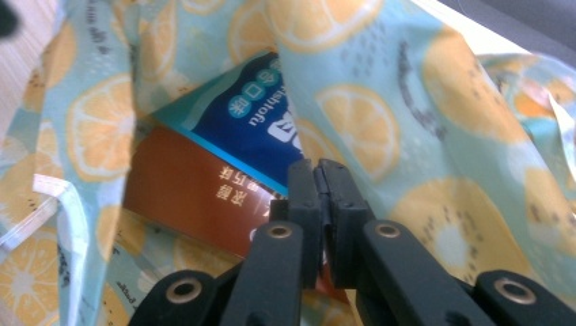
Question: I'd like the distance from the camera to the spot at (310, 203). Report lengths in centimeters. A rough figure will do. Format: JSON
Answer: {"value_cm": 8}

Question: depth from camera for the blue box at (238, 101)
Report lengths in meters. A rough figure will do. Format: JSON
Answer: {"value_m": 0.20}

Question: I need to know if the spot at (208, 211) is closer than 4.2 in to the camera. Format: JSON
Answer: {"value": false}

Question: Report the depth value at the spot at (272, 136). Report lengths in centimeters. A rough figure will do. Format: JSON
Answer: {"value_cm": 19}

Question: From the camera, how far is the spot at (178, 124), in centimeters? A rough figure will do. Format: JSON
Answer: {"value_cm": 19}

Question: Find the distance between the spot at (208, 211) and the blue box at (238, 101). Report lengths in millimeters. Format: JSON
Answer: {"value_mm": 75}

